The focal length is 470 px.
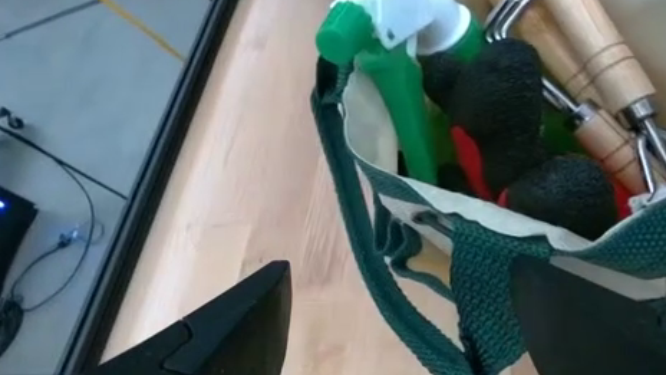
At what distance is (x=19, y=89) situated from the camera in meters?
3.053

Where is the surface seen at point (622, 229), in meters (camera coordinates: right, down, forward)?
(0.062, 0.009, 0.096)

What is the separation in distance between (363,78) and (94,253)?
195.8 cm

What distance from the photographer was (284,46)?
451 mm

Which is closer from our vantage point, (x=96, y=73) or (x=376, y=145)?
(x=376, y=145)

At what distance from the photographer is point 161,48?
97.31 inches

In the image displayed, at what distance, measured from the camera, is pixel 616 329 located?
0.067 m

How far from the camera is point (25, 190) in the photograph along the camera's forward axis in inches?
92.96

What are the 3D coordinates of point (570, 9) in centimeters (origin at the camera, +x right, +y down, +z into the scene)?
(9.8, -7.3, 18.7)

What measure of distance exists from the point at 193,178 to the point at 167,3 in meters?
2.667

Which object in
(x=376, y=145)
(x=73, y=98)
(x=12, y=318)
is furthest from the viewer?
(x=73, y=98)

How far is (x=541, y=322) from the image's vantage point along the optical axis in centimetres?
9.0

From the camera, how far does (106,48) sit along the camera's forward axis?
277.6 centimetres

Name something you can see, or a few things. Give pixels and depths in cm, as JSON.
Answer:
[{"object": "green spray bottle", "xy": [392, 29], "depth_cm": 15.7}]

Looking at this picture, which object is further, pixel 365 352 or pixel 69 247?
pixel 69 247

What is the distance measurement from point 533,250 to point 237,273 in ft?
0.865

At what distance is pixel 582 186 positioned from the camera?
0.120 meters

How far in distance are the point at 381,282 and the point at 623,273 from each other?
0.230 feet
